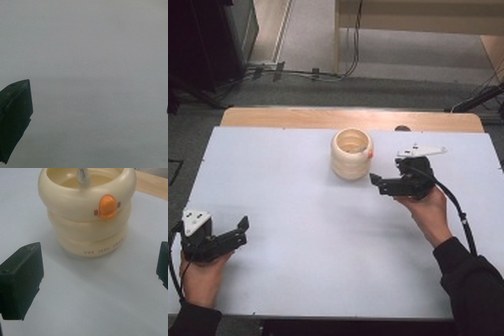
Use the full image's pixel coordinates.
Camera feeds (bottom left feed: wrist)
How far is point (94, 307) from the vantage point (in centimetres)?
16.9

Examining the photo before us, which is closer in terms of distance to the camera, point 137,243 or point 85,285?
point 85,285

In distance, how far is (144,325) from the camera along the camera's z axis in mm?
154

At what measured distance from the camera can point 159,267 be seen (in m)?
0.097

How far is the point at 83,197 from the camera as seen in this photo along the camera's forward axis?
5.11 inches

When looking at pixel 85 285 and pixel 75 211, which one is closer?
pixel 75 211

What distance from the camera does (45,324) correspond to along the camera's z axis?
164 millimetres

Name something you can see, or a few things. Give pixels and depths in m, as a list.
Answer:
- pot (87, 210): 0.134 m

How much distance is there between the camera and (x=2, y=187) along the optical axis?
32.0cm

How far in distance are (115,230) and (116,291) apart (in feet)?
0.232

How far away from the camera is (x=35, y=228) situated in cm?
24.5

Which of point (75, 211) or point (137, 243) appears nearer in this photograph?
point (75, 211)

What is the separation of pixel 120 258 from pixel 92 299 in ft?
0.216

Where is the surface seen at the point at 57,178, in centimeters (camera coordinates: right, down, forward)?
(-3.2, -8.8, 18.2)

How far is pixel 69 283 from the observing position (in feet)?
0.617

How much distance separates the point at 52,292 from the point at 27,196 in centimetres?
20.4

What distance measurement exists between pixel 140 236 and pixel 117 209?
9.5 cm

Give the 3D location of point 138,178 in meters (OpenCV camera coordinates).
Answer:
(0.122, -0.164, 0.335)
